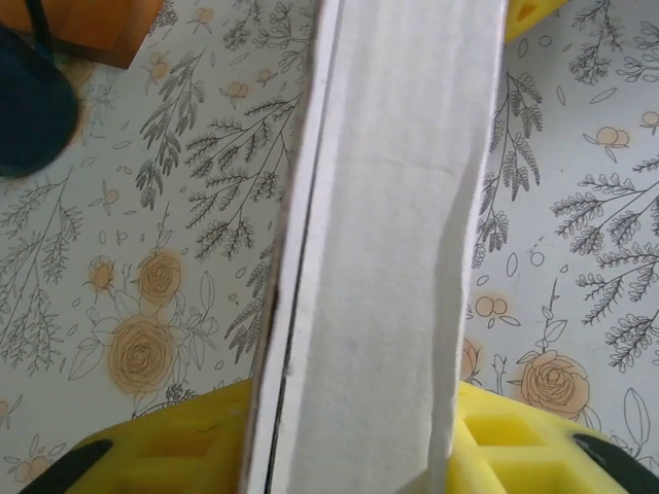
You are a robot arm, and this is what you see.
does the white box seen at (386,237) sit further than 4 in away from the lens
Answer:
no
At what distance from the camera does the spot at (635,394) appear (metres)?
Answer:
Roughly 0.16 m from the viewpoint.
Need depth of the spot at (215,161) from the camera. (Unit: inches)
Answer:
About 9 in.
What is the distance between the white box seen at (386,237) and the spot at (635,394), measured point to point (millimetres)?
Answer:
My estimate is 162 mm.
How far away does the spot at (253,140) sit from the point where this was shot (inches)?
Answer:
Estimated at 9 in.
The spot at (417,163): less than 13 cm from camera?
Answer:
yes
